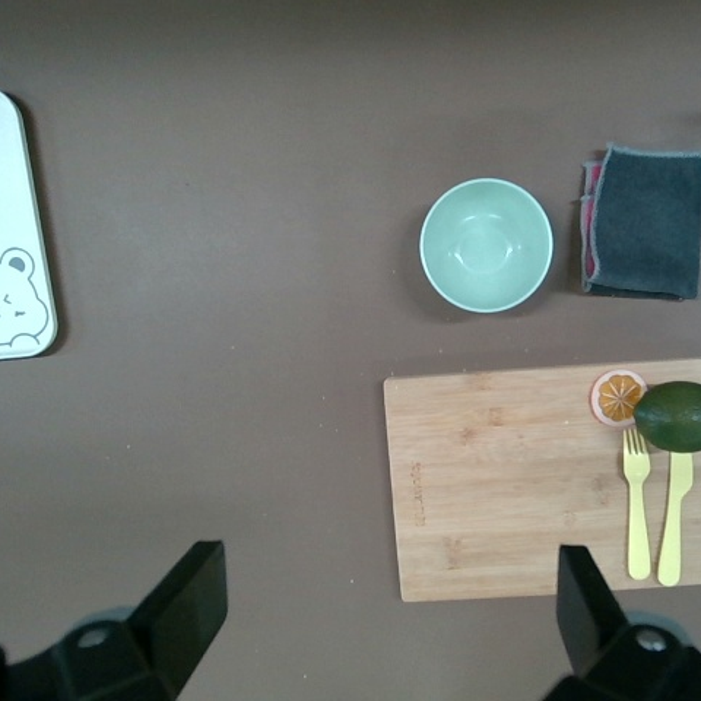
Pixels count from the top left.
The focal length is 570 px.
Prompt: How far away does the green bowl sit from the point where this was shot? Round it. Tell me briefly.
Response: Its depth is about 55 cm.

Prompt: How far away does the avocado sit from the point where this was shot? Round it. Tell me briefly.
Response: Its depth is about 50 cm.

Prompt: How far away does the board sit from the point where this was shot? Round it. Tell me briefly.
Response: Its depth is about 57 cm.

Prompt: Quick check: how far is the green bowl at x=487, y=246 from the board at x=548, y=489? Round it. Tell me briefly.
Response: I get 25 cm.

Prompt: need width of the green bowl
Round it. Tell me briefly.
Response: I'd estimate 12 cm.

